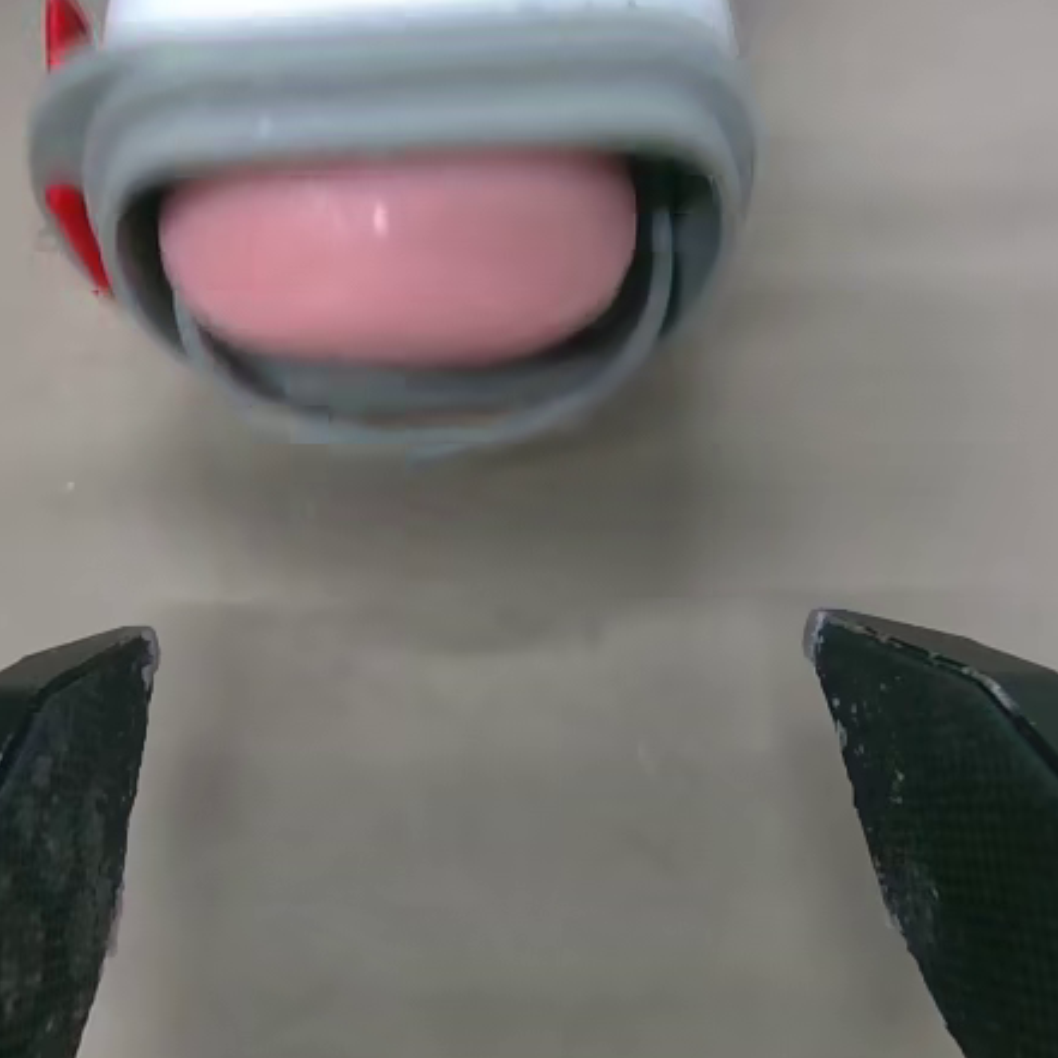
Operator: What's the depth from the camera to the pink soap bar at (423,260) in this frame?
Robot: ~7.6 centimeters
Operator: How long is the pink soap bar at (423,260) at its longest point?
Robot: ~4.1 centimeters
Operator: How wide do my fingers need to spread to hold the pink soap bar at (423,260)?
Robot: ~1.7 centimeters
